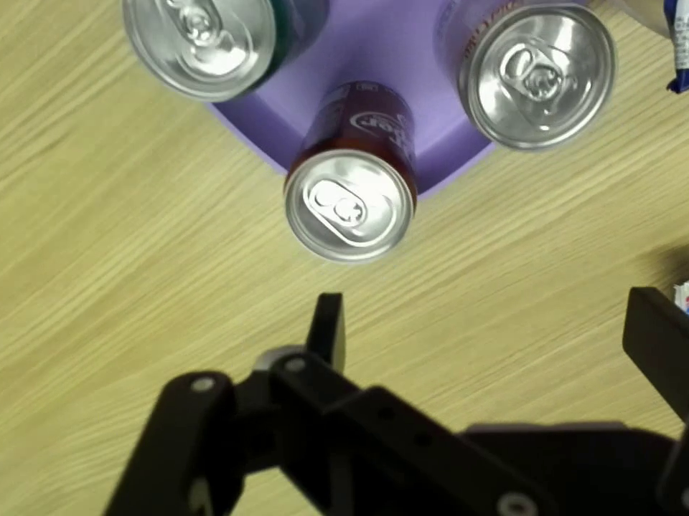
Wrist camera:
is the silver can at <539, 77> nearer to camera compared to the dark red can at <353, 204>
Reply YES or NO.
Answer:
YES
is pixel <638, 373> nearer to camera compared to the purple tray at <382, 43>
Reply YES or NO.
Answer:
NO
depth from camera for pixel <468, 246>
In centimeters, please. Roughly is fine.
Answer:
34 centimeters
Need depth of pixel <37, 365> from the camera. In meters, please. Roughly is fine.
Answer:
0.43 meters
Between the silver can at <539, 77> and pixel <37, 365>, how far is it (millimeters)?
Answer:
424 millimeters
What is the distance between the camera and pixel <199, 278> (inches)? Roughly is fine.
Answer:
15 inches
